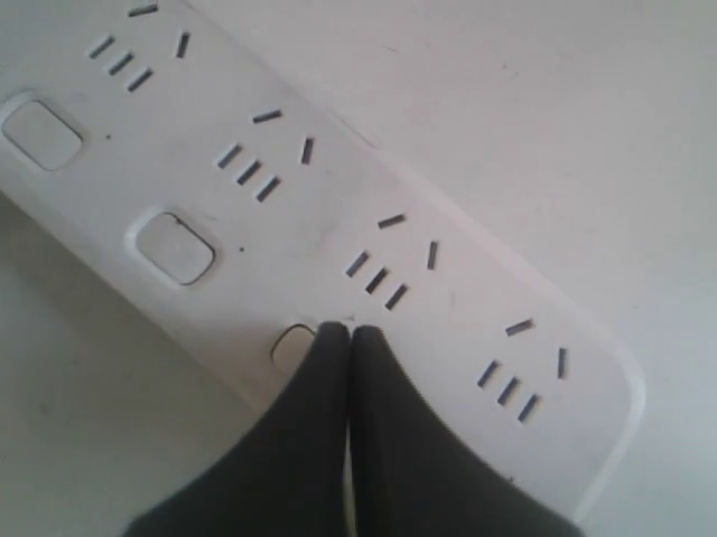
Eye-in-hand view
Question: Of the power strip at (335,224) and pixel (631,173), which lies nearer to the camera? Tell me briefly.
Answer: Looks like the power strip at (335,224).

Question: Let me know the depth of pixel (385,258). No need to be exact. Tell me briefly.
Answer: Looks like 13 centimeters.

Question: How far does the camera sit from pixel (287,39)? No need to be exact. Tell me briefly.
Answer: 17 centimeters, roughly.

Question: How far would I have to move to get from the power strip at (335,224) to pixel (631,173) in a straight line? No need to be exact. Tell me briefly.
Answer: Close to 11 centimeters.

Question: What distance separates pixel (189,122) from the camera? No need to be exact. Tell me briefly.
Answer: 13 centimeters.

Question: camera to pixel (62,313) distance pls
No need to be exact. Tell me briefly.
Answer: 14 centimeters, roughly.

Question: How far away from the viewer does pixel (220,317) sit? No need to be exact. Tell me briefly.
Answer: It's about 12 centimeters away.

